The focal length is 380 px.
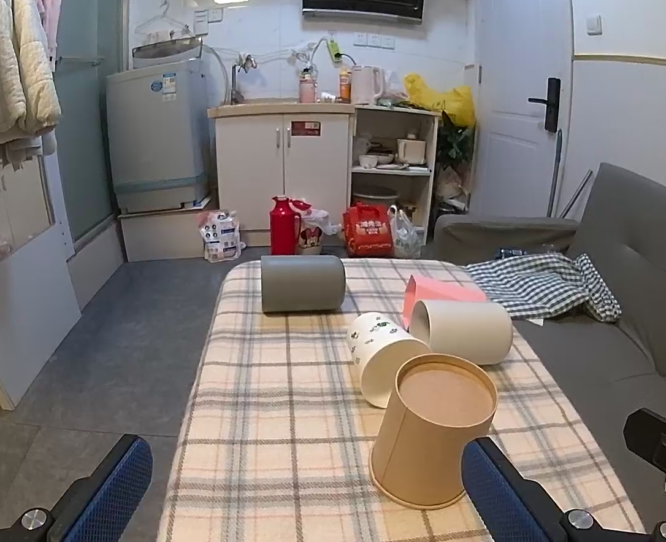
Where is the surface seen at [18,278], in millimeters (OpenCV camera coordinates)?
(-1059, -23, 957)

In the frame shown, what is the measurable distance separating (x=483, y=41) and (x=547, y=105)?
2.813 ft

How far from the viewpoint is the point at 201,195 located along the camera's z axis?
1936 mm

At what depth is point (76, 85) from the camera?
4.327ft

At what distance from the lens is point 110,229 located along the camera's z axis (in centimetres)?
176.1

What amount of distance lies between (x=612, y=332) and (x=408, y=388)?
38.00 inches

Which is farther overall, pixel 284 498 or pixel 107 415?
pixel 107 415

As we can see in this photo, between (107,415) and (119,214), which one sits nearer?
(107,415)

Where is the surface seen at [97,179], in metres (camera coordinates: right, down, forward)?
(-1.187, -0.520, 1.640)

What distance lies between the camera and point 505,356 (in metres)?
0.372

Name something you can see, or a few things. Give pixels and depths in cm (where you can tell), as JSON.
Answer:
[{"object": "flask", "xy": [281, 225], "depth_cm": 173.3}, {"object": "table", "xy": [295, 538], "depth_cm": 20.6}, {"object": "pink cup", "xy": [438, 293]}, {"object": "printed cup", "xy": [383, 357], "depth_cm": 31.2}, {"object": "wide cylinder", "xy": [463, 332], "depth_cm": 35.7}]

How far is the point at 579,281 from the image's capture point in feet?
3.231

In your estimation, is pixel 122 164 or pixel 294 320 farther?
pixel 122 164

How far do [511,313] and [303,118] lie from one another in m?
1.440

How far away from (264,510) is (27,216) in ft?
4.480

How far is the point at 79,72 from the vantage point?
1.322 meters

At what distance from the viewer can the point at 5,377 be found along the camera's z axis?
2.720ft

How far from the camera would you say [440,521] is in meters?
0.221
